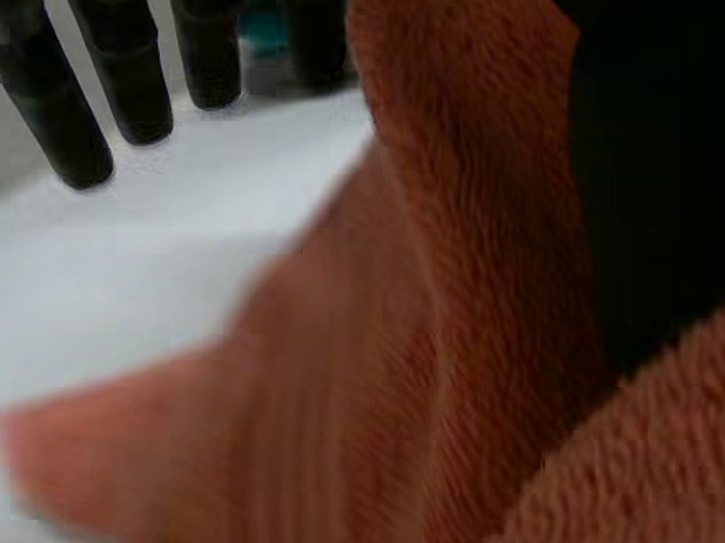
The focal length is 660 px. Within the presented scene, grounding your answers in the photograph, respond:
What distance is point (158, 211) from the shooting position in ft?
1.447

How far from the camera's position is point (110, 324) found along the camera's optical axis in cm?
30.9

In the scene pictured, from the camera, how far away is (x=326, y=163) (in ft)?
1.404

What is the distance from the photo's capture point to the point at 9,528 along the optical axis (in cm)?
20.1

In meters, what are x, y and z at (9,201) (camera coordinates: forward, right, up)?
(0.635, -0.352, 0.070)

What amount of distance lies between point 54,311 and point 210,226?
0.100 meters

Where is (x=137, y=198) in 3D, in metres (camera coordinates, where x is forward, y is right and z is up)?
(0.486, -0.169, 0.055)

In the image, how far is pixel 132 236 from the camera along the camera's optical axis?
0.412m

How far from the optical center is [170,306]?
309mm

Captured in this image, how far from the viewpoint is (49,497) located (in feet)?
0.664

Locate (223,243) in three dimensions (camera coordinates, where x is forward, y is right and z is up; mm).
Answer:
(360, -77, 15)

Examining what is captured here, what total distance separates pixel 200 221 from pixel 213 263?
70 mm

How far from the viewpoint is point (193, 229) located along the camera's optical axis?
1.285 ft

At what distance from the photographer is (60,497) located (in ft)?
0.657
